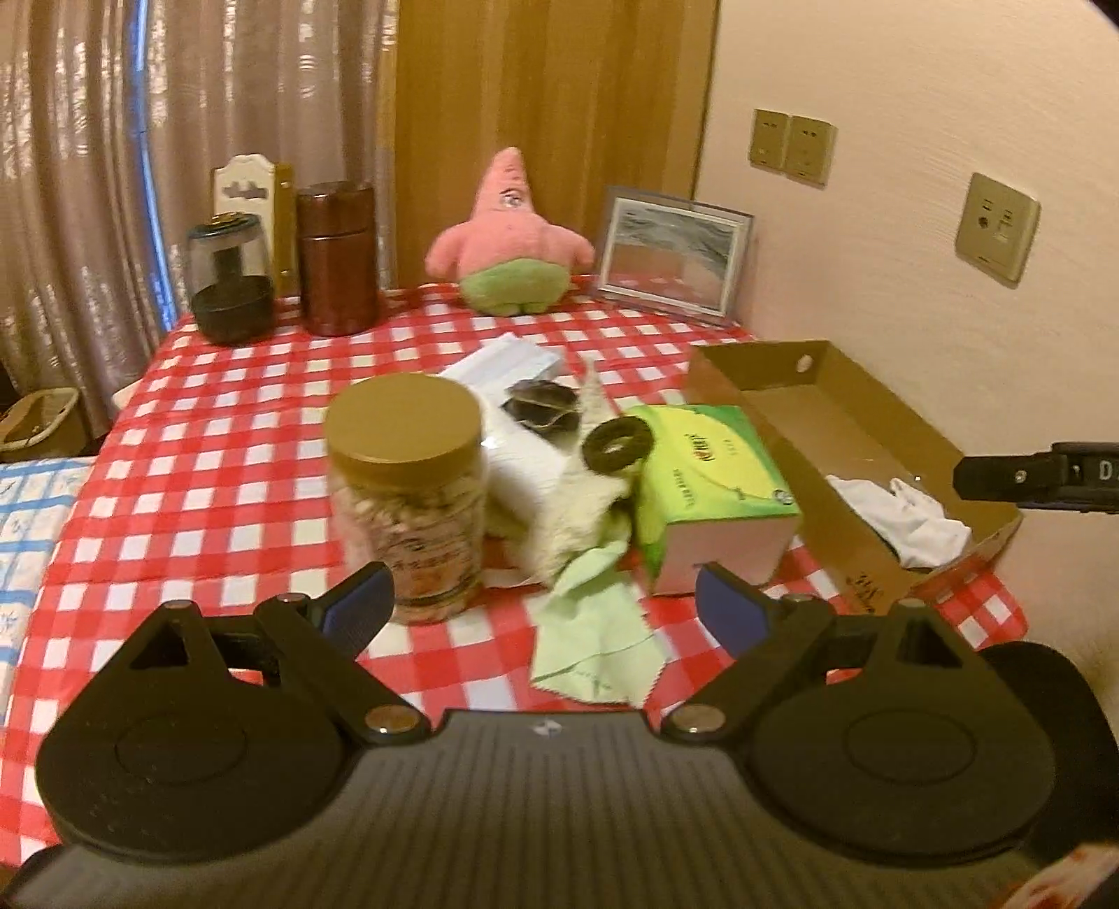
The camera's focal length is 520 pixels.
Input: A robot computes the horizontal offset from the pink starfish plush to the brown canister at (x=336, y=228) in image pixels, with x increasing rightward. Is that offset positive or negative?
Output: Negative
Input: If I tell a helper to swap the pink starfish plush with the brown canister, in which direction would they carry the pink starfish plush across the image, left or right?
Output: Left
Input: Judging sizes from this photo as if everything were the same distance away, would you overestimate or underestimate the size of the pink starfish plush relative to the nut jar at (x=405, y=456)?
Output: Underestimate
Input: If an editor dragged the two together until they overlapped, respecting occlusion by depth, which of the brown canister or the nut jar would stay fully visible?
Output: The nut jar
